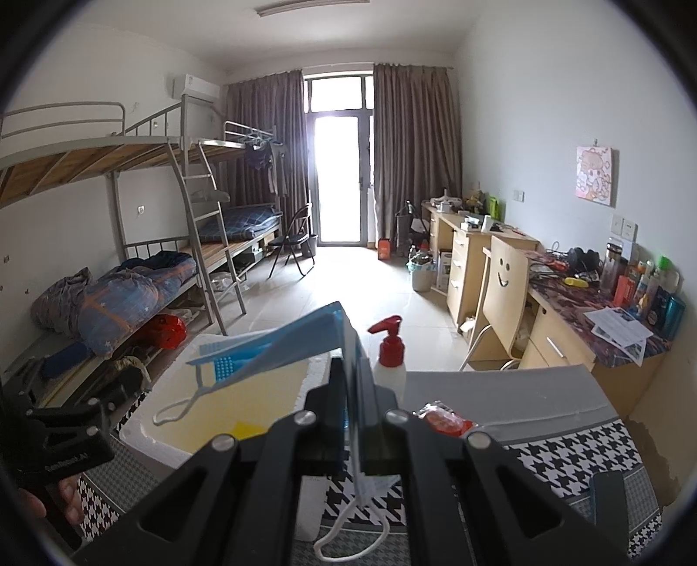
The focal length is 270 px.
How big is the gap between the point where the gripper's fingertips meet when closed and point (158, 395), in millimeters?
203

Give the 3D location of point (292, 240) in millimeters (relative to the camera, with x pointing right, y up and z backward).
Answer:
(-620, 630, -2884)

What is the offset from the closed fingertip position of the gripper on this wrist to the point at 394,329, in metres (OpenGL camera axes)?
(0.042, 0.006, -0.122)

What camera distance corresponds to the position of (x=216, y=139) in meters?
3.009

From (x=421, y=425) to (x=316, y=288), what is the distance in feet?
8.226

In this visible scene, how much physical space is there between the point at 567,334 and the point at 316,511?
75.4cm

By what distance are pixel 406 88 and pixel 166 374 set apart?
3.807 m

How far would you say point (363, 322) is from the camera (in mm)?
2008

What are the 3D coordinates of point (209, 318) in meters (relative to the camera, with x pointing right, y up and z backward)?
(-1.122, -0.176, -1.955)

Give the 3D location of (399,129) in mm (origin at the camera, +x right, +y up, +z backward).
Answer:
(659, 2149, -2903)

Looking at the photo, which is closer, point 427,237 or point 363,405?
point 363,405

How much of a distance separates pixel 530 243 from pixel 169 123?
3603 millimetres

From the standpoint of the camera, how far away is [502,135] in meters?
1.749

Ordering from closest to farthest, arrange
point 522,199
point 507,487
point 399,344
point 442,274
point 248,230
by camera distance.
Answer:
point 507,487, point 399,344, point 522,199, point 442,274, point 248,230

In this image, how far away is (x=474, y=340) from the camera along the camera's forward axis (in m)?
1.430

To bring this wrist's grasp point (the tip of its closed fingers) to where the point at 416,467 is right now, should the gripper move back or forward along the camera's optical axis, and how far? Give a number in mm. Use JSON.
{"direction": "back", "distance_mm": 76}

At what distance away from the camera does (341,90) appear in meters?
2.860

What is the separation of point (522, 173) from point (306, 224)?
249.9 cm

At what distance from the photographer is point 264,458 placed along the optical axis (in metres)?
0.056

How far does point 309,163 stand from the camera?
322.8cm

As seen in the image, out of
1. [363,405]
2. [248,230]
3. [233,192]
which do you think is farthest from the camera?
[233,192]

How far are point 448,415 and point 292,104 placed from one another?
3835mm

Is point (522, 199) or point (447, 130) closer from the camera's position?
point (522, 199)

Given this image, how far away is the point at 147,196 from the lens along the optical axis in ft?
6.583

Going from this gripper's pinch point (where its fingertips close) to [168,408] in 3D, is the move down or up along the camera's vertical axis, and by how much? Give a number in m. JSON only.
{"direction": "down", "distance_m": 0.073}

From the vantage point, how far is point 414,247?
2.798m

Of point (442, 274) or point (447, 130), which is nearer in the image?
point (442, 274)
